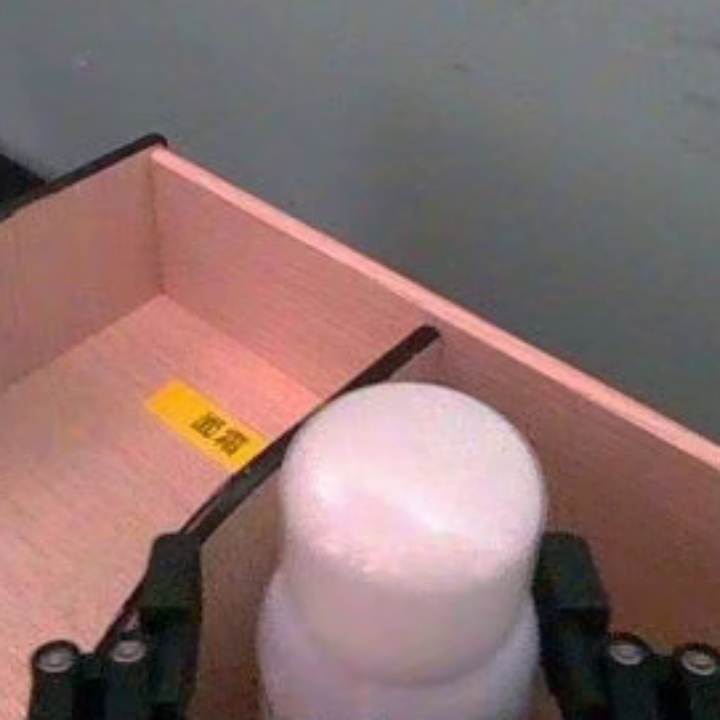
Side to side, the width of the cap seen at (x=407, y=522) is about 36 mm.
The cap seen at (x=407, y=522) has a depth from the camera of 132 mm.
